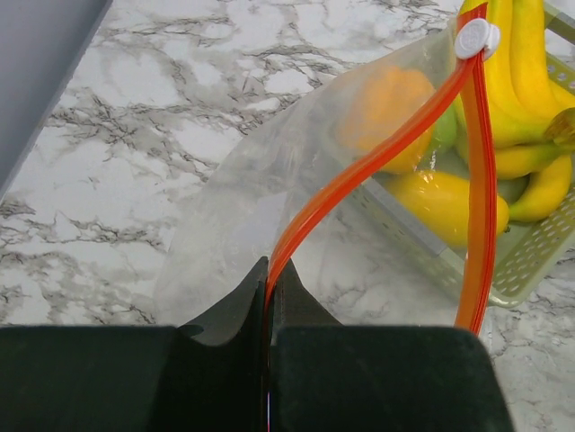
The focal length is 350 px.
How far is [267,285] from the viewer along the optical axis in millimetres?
109

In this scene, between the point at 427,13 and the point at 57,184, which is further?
the point at 427,13

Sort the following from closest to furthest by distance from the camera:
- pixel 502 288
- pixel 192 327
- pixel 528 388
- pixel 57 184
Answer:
pixel 192 327 < pixel 502 288 < pixel 528 388 < pixel 57 184

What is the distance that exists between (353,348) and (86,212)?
1.310 feet

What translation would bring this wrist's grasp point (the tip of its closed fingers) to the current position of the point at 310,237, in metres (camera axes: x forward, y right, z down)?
(0.209, 0.027, -0.002)

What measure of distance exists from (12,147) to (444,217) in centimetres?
47.4

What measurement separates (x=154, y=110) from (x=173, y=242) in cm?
16.7

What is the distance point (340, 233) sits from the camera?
0.36m

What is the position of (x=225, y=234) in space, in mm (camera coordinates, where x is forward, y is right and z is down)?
(359, -67, 14)

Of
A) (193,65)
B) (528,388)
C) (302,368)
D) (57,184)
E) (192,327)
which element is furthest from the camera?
(193,65)

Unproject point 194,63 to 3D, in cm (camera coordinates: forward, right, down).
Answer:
(43.6, -12.0, -19.6)

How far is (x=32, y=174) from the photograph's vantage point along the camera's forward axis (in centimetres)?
38.1

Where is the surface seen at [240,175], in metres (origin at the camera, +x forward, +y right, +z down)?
(0.382, -0.055, -0.050)

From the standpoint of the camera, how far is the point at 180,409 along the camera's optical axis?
0.114ft

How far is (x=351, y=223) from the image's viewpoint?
36.3cm

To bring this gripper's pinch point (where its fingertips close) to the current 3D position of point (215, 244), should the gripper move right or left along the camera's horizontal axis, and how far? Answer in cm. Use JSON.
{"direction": "left", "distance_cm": 6.9}

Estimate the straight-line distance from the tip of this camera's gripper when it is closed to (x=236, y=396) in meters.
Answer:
0.09

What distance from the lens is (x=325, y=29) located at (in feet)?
1.50

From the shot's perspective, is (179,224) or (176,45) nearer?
(179,224)

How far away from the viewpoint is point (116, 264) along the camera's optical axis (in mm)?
347

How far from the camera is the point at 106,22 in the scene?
0.46 meters

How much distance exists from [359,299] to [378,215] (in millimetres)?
82

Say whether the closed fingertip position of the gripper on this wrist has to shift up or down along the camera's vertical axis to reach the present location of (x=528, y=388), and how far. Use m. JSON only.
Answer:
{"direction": "down", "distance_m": 0.130}

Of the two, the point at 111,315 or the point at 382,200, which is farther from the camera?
the point at 111,315

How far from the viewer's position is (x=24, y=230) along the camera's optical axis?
35.8 cm

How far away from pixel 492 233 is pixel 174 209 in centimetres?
30.1

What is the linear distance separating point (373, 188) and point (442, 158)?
0.12 m
